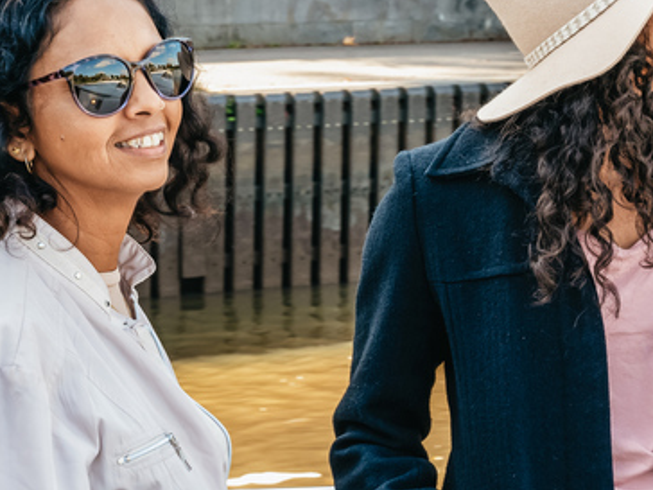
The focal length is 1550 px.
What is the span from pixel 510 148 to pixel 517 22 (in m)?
0.18

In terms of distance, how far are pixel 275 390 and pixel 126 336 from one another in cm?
683

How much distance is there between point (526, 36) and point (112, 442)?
0.80 m

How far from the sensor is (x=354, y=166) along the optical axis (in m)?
10.5

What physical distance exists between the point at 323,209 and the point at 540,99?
859 cm

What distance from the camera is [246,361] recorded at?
9.03 m

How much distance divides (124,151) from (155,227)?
0.36 meters

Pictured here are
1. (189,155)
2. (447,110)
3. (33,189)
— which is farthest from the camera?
(447,110)

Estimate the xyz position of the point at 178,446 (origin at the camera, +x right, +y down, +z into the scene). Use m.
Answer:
(-0.16, 0.22, 1.72)

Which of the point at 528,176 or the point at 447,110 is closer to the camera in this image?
the point at 528,176

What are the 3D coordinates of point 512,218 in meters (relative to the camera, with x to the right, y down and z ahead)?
(0.24, -0.03, 1.97)

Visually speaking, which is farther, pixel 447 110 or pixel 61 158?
pixel 447 110

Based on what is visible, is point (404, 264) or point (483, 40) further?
point (483, 40)

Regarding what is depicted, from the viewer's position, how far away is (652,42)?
6.58 feet

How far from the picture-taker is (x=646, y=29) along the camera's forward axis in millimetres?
2005

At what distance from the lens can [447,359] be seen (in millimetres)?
2074

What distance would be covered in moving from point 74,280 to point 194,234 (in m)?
8.47

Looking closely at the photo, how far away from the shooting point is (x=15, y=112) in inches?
73.1

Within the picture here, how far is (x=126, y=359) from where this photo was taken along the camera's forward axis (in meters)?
1.72

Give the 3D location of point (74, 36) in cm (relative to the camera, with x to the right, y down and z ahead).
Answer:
(-30, -25, 185)

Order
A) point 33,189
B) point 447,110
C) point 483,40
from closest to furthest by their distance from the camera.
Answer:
1. point 33,189
2. point 447,110
3. point 483,40

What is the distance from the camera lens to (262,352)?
362 inches

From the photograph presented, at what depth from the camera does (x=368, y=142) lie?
10403mm
